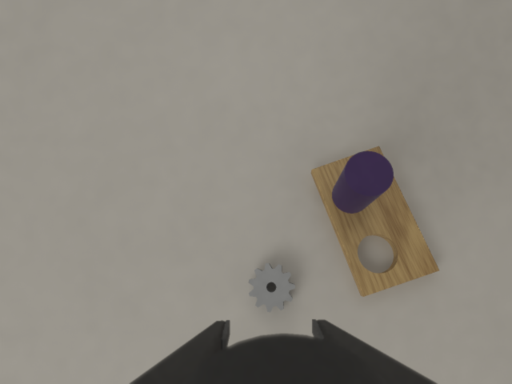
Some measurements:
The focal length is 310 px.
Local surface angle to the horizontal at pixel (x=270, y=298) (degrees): 0
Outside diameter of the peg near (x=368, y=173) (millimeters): 25
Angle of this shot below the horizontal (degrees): 74
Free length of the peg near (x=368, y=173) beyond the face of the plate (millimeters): 50
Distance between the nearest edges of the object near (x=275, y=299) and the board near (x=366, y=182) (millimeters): 39
